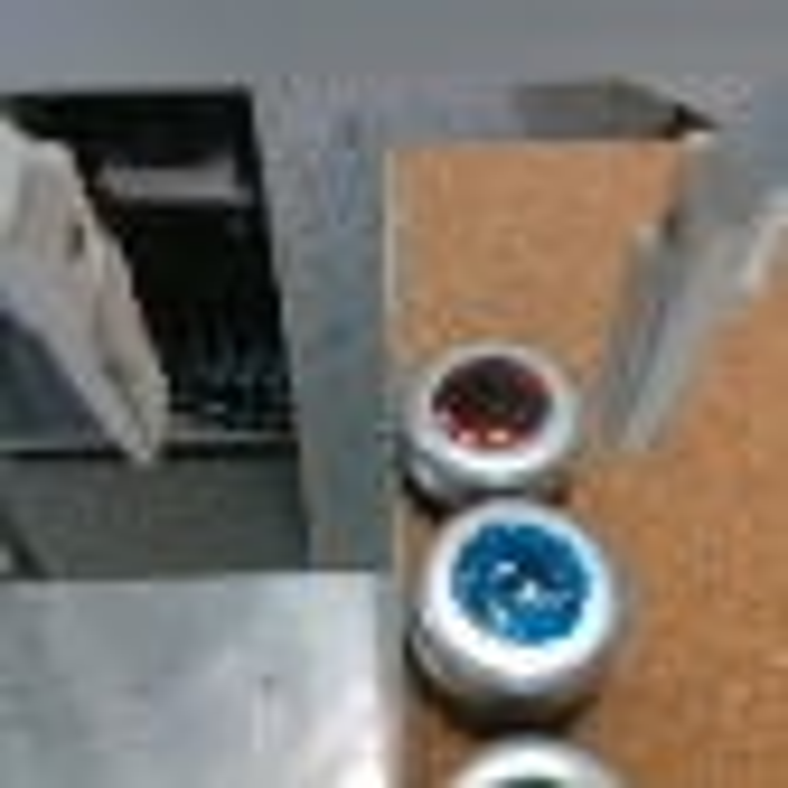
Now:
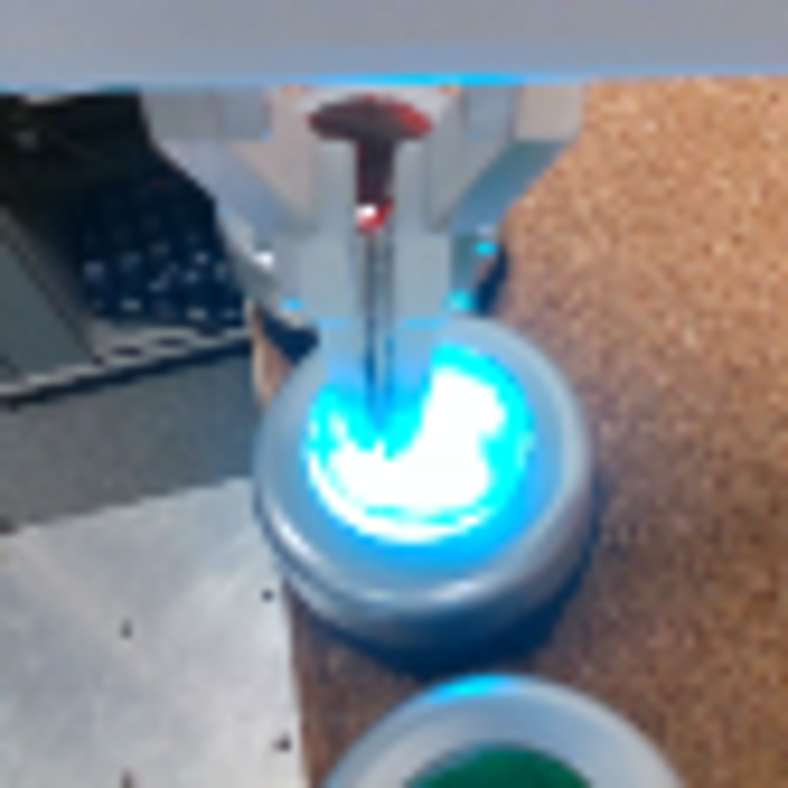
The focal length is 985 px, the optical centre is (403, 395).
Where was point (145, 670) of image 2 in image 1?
[152, 725]
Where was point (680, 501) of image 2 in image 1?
[660, 657]
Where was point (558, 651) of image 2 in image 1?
[571, 735]
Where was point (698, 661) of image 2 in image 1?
[657, 758]
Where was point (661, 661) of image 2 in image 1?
[634, 753]
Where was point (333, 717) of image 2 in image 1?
[425, 747]
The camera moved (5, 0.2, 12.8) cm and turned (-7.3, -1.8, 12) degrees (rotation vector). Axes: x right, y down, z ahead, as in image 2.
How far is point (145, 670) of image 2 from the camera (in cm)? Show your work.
Match in image 1: (152, 725)
Lens distortion: small
Without the rotation = (152, 725) rotated by (7.3, 1.8, -12) degrees = (251, 629)
Shift in x = 251 − 145 = 106 px
Pixels from centre = 251 − 403 = -152 px
Depth = (focal length × move right − pixels from centre × move ahead) ÷ shift = (985 × 5 − (-152) × 12.8) ÷ 106 = (4925 − (-1945.6)) ÷ 106 = 6870.6 ÷ 106 = 64.8 cm
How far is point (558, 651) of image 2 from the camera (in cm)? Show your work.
Match in image 1: (571, 735)
Lens distortion: small
Without the rotation = (571, 735) rotated by (7.3, 1.8, -12) degrees = (649, 559)
Shift in y = 559 − 651 = -92 px
Pixels from centre = 559 − 395 = 164 px
Depth = (focal length × move down − pixels from centre × move ahead) ÷ shift = (985 × 0.2 − 164 × 12.8) ÷ (-92) = (197 − 2099.2) ÷ (-92) = -1902.2 ÷ (-92) = 20.7 cm
